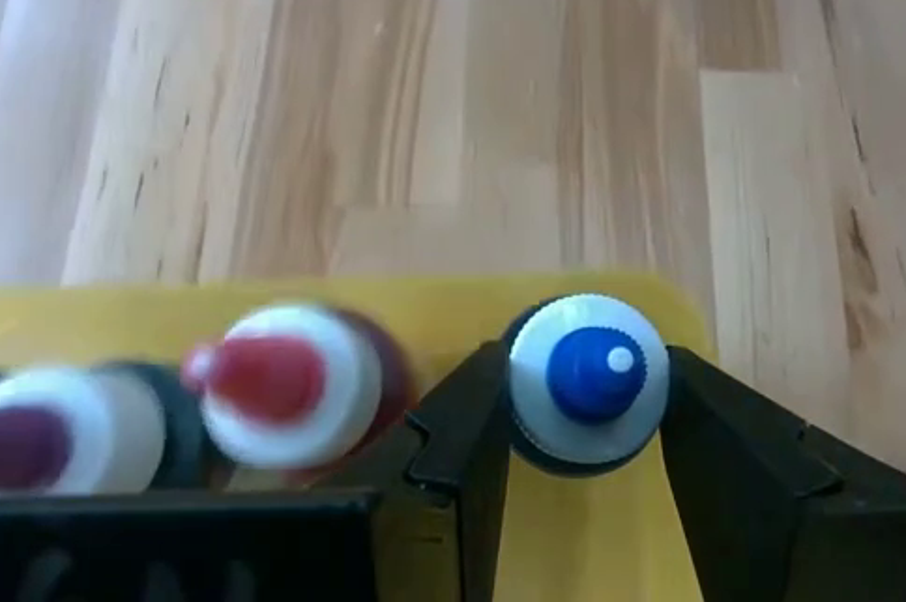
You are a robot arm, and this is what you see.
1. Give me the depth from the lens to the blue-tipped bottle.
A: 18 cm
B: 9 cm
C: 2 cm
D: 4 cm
B
